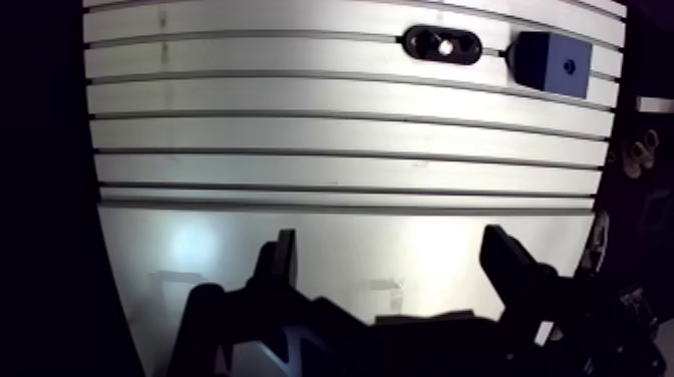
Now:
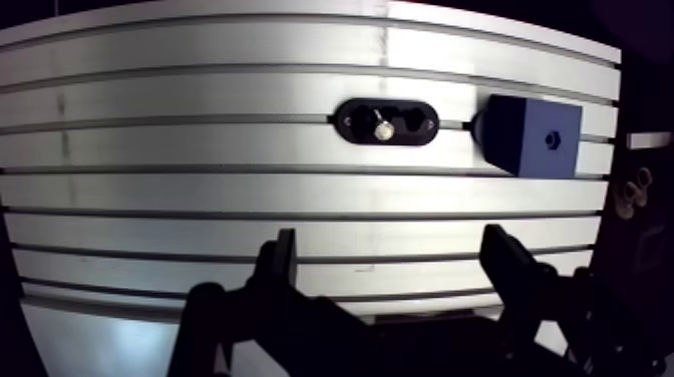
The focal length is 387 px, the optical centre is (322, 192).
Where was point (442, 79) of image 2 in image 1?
[483, 16]
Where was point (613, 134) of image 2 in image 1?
[618, 75]
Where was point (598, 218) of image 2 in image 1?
[606, 143]
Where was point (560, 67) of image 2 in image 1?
[575, 15]
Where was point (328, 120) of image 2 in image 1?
[397, 40]
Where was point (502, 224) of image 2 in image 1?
[528, 137]
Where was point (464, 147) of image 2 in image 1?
[500, 70]
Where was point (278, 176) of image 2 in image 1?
[355, 82]
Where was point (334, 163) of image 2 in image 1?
[399, 74]
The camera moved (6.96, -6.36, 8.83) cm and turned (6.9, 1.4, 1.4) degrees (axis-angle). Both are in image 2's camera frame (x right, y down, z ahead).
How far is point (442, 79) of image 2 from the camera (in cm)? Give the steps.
Match in image 1: (483, 16)
Lens distortion: too large to triangulate
Depth: about 37.4 cm
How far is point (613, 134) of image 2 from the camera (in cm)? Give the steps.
Match in image 1: (618, 75)
Lens distortion: too large to triangulate
Depth: about 39.5 cm
